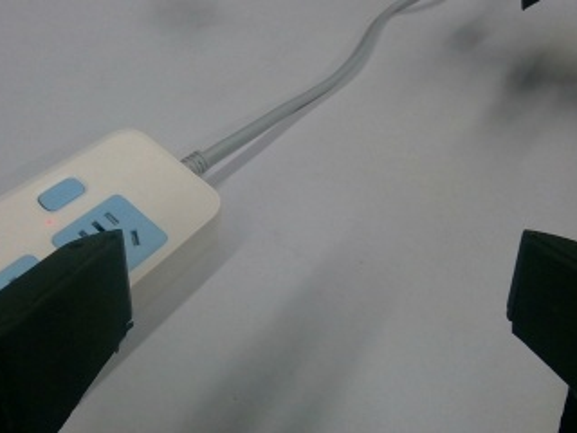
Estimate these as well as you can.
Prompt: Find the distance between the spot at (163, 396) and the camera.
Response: It's roughly 162 millimeters from the lens.

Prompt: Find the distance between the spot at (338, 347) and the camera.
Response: It's roughly 187 millimeters from the lens.

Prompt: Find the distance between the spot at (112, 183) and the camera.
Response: It's roughly 178 millimeters from the lens.

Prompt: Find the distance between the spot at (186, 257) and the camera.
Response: It's roughly 180 millimeters from the lens.

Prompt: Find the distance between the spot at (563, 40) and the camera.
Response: It's roughly 401 millimeters from the lens.

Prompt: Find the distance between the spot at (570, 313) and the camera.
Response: It's roughly 73 millimeters from the lens.

